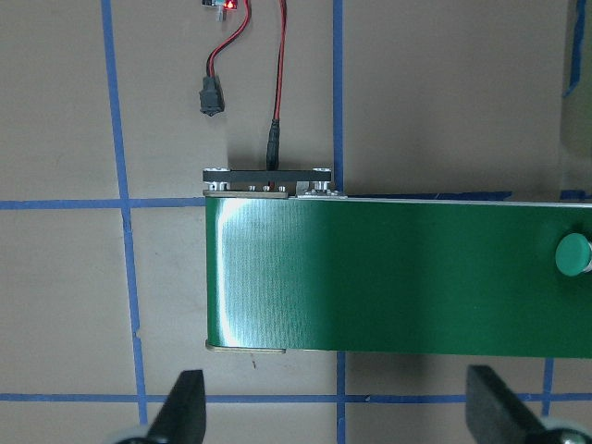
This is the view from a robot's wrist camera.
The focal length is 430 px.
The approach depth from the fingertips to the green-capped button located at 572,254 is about 9 inches.
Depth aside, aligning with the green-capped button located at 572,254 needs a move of 9 inches to the right and 0 inches up.
